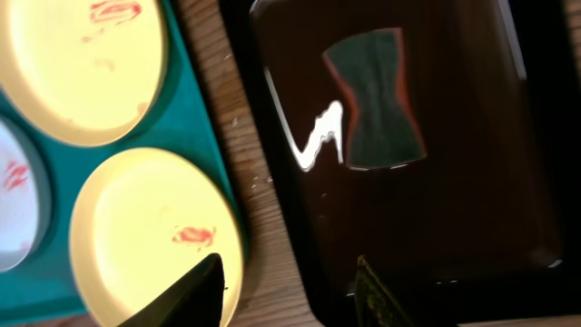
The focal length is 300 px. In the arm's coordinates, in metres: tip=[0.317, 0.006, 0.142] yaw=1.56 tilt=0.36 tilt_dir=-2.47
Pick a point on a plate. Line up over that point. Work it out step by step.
Plate: pixel (154, 221)
Going straight down, the gripper lands at: (330, 178)
Gap right in the picture ~ -0.163 m
Gap up in the picture ~ -0.049 m
Picture right, in the arm's axes = (cos(yaw), sin(yaw)) = (cos(1.56), sin(1.56)) = (0.011, 1.000)
Picture up, in the arm's axes = (-sin(yaw), cos(yaw)) = (-1.000, 0.011)
Move = gap right * picture right + gap up * picture up = -0.163 * (0.011, 1.000) + (-0.049) * (-1.000, 0.011) = (0.047, -0.164) m
New position = tip + move = (0.317, 0.006) + (0.047, -0.164) = (0.364, -0.158) m
Length of the move = sqrt(0.047**2 + (-0.164)**2) = 0.171 m
Lined up to begin with (within 0.02 m)? 0.171 >= 0.02, so no
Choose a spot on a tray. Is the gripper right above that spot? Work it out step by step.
Tray: pixel (39, 295)
Going straight down, the gripper lands at: (330, 178)
Gap right in the picture ~ -0.342 m
Gap up in the picture ~ -0.163 m
Picture right, in the arm's axes = (cos(yaw), sin(yaw)) = (cos(1.56), sin(1.56)) = (0.011, 1.000)
Picture up, in the arm's axes = (-sin(yaw), cos(yaw)) = (-1.000, 0.011)
Move = gap right * picture right + gap up * picture up = -0.342 * (0.011, 1.000) + (-0.163) * (-1.000, 0.011) = (0.159, -0.344) m
New position = tip + move = (0.317, 0.006) + (0.159, -0.344) = (0.476, -0.338) m
Length of the move = sqrt(0.159**2 + (-0.344)**2) = 0.379 m
Lined up (within 0.02 m)? 0.379 >= 0.02, so no
